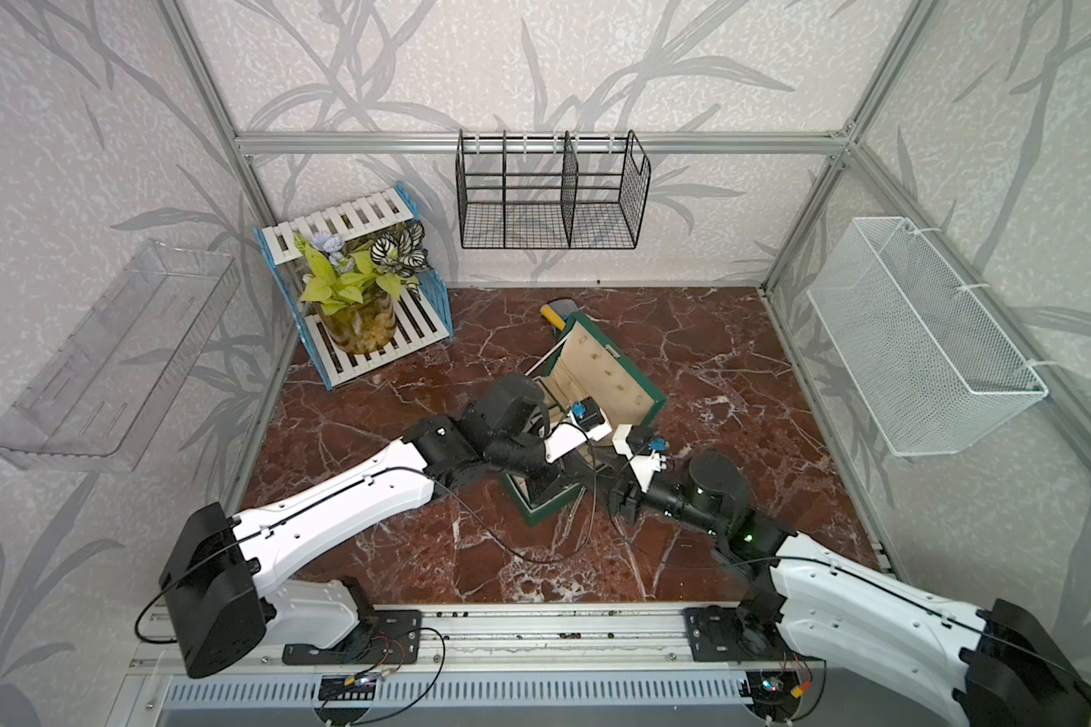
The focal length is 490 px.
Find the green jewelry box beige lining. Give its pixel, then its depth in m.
(593, 386), 0.901 m
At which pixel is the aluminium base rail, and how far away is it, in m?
(576, 665), 0.735 m
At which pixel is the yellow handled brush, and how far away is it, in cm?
(556, 312), 115.4 cm
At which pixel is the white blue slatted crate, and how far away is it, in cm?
(358, 285), 89.3 cm
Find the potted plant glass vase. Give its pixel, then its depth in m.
(355, 291), 0.867 m
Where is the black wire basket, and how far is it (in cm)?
(515, 192), 107.5 cm
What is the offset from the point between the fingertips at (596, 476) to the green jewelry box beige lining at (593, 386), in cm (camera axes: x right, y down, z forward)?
2.8, -10.1, 20.7
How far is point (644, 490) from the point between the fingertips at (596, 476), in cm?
6.7
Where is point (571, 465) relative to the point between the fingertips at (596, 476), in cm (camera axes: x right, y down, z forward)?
-4.3, -3.4, -6.9
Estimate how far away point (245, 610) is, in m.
0.40
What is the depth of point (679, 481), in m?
0.68
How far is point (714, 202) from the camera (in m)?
1.10
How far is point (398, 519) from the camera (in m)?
0.87
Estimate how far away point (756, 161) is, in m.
1.02
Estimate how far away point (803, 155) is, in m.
1.01
